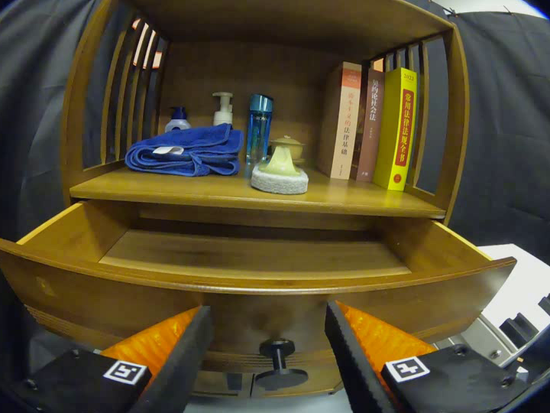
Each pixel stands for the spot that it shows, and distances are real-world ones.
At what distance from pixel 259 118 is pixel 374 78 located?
0.28 metres

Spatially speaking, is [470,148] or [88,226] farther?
[470,148]

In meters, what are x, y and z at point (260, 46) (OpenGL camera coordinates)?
(-0.034, 0.475, -0.517)

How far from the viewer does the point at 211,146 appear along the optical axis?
0.38 metres

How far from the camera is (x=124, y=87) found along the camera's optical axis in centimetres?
33.7

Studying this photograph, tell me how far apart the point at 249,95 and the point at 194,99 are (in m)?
0.14

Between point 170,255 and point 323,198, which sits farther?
point 170,255

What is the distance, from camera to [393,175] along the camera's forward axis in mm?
431

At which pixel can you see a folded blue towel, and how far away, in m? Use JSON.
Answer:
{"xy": [187, 150], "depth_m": 0.374}

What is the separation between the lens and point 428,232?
33.7cm

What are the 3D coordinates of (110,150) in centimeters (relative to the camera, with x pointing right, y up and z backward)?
(-28.1, 11.3, -35.2)

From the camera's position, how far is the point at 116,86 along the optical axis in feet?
1.03

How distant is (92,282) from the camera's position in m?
0.12

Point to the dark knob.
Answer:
(276, 349)

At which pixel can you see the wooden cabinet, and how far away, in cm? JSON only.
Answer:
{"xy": [458, 132], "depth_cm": 28.3}

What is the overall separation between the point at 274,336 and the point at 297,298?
40mm

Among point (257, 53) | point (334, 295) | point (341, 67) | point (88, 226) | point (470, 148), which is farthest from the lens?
point (470, 148)

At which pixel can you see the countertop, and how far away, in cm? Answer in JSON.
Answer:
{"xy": [198, 190], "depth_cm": 29.4}

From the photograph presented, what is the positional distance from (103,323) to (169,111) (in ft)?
1.90

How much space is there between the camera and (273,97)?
57.3 centimetres

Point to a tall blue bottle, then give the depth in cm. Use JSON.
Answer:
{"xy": [259, 126], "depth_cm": 54.0}

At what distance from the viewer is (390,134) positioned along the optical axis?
424 mm

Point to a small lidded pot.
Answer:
(296, 149)
